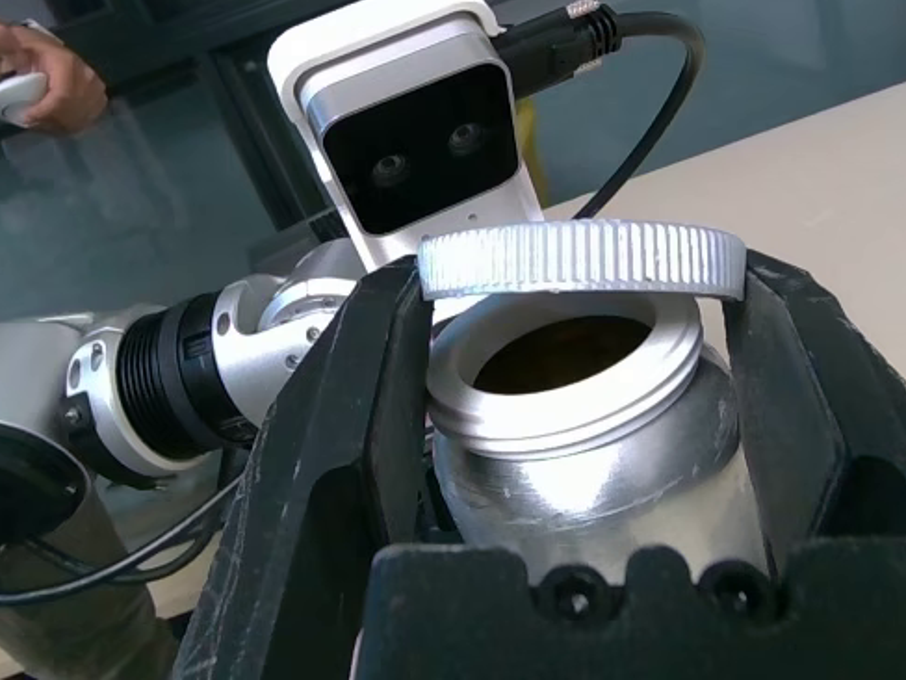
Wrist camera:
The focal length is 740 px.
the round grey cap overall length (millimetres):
54
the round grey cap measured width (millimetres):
11
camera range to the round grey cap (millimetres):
115
